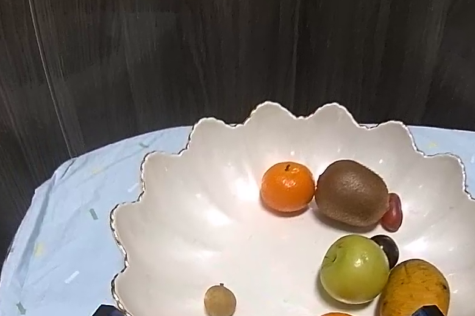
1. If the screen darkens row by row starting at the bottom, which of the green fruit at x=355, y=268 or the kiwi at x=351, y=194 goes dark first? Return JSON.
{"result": "the green fruit"}
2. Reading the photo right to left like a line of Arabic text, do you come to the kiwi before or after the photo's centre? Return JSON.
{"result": "before"}
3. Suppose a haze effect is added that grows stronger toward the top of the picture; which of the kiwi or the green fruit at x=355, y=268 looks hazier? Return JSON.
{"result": "the kiwi"}
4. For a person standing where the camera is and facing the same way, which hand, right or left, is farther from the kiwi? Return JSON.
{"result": "left"}
